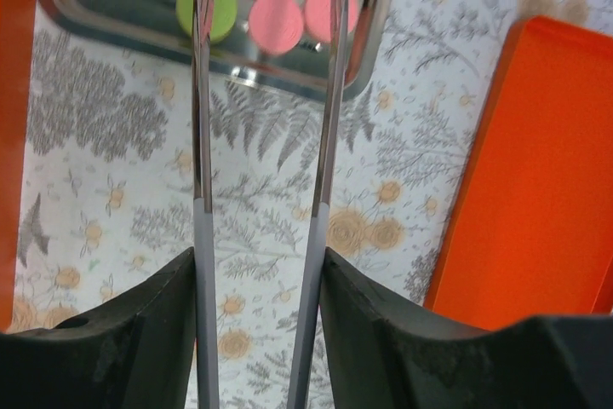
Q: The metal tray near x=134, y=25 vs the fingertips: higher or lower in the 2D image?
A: higher
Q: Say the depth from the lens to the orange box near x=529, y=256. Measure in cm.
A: 36.9
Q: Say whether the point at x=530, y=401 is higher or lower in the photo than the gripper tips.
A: lower
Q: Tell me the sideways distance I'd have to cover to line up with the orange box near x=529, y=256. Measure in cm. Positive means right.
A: 27.2
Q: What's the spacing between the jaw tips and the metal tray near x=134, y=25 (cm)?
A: 22.4
